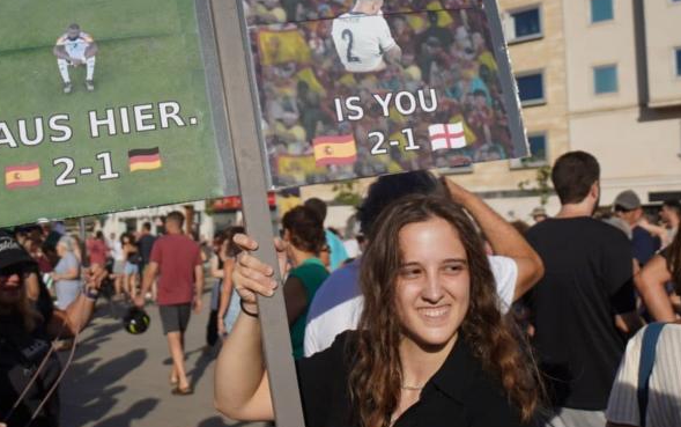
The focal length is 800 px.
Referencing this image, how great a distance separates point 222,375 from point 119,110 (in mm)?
845

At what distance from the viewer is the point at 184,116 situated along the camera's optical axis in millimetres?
2228

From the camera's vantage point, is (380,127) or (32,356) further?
(32,356)

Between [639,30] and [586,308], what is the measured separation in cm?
3191

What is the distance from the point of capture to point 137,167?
217 centimetres

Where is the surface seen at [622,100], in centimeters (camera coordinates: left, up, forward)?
(-1175, 476, 3367)

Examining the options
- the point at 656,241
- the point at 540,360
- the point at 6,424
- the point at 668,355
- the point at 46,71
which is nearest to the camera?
the point at 46,71

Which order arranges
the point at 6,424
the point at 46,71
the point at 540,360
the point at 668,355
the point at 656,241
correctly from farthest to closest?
1. the point at 656,241
2. the point at 540,360
3. the point at 6,424
4. the point at 668,355
5. the point at 46,71

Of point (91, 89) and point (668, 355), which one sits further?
point (668, 355)

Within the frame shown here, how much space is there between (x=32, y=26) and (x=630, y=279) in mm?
3576

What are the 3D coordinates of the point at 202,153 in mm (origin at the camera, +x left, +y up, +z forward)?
(388, 170, 2223)

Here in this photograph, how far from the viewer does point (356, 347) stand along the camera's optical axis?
2.48 meters

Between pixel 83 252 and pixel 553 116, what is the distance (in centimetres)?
3209

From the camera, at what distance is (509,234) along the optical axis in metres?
3.50

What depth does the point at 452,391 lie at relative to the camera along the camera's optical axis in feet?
7.19

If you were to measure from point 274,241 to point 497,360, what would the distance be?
2.40 ft

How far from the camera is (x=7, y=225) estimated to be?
6.65 ft

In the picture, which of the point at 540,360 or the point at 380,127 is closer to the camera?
the point at 380,127

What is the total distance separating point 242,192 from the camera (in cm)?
217

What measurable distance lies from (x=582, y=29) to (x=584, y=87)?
2482mm

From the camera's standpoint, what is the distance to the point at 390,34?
2396 mm

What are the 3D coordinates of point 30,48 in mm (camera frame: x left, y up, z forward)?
(842, 450, 2126)

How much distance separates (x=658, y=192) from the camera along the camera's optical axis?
3277 centimetres
